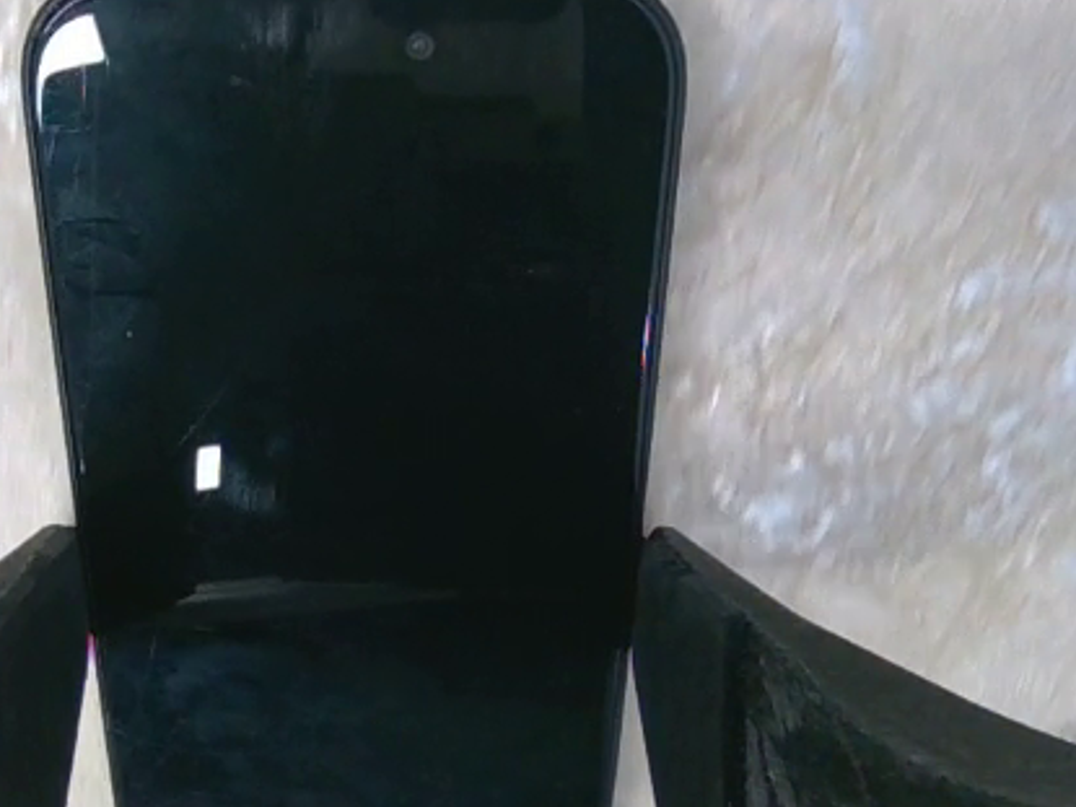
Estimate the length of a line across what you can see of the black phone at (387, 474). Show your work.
Physical size ~ 7.0 cm
Endpoints: (73, 474), (644, 474)
Size in the image = 644 - 73 = 571 px
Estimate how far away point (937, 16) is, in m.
0.127
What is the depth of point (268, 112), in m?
0.122
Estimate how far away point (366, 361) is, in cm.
13.3
